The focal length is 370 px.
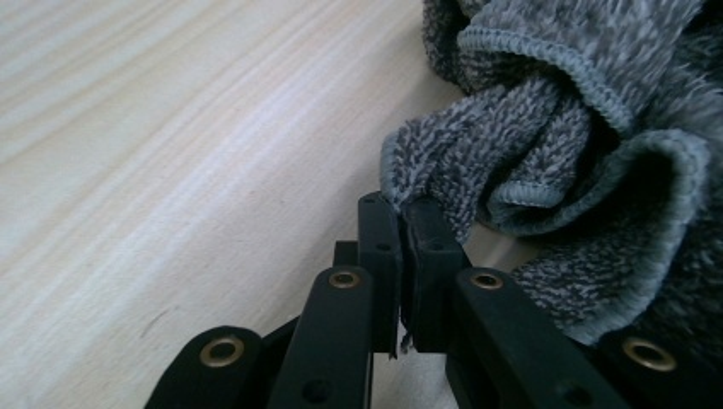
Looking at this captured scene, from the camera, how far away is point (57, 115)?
125mm

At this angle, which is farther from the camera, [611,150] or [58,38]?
[58,38]

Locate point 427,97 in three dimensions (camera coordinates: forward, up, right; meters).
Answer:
(0.144, 0.042, 0.025)

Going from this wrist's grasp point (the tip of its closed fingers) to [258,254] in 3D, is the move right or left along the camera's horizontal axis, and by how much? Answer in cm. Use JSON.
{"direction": "left", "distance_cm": 4.1}

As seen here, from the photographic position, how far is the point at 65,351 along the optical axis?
0.10 metres

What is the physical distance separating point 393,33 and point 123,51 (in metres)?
0.10

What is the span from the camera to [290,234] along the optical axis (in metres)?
0.12

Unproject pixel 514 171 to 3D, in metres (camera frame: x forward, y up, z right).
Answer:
(0.098, 0.009, 0.040)

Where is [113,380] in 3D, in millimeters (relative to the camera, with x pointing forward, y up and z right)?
(97, -47, -66)

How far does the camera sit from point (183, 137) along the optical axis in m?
0.13

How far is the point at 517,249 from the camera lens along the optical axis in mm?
122

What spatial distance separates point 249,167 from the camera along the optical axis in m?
0.12

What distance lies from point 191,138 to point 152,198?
2.4 cm

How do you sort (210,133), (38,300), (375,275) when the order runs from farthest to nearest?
(210,133), (38,300), (375,275)

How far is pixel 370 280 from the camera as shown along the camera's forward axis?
70mm

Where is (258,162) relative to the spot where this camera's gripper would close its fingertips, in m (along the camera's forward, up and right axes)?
(0.012, 0.022, -0.045)

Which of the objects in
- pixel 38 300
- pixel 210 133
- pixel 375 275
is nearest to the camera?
pixel 375 275

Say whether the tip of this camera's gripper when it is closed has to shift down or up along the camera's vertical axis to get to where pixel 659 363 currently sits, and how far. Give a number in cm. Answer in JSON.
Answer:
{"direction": "down", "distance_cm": 1.6}

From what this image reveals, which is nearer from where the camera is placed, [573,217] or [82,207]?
[573,217]

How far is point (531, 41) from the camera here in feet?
0.29

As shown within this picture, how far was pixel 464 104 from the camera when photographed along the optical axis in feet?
0.30

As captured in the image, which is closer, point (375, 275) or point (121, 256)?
point (375, 275)

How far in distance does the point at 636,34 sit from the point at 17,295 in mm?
173

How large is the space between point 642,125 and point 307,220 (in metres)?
0.09

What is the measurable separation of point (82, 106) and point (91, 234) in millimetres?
48

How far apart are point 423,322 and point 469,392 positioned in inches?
0.60

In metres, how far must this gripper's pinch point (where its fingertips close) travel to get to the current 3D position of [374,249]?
0.04
